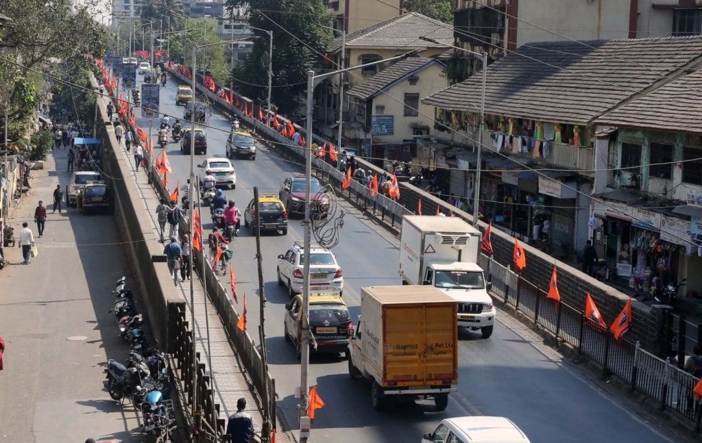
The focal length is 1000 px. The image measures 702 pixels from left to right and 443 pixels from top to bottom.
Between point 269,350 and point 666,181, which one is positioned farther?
point 666,181

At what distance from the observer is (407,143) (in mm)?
65188

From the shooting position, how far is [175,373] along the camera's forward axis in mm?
24953

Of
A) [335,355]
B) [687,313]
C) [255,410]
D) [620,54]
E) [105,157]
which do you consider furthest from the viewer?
[105,157]

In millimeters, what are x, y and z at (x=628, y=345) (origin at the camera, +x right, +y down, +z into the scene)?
(6407, 2867, 23125)

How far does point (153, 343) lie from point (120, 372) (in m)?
5.35

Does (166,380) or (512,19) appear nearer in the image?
(166,380)

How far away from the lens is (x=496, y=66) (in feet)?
166

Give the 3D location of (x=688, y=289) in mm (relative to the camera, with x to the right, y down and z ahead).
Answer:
(10674, 2146, 31641)

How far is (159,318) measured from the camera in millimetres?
28688

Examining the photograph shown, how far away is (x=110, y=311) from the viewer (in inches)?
1262

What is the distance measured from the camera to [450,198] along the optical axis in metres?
48.4

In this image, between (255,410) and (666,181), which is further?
(666,181)

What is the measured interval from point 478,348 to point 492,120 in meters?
22.9

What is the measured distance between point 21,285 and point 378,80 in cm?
3543

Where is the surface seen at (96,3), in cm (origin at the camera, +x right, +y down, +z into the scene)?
(-1299, -1116, 5106)

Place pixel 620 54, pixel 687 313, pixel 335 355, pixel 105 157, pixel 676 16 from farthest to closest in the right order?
pixel 105 157 > pixel 676 16 > pixel 620 54 > pixel 687 313 > pixel 335 355

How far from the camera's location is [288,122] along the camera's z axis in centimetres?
6203

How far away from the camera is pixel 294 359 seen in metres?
24.4

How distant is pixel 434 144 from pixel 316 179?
11.2 m

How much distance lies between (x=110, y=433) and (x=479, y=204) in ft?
93.3

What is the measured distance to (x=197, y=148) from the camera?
57531 millimetres

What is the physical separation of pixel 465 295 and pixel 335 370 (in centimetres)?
448
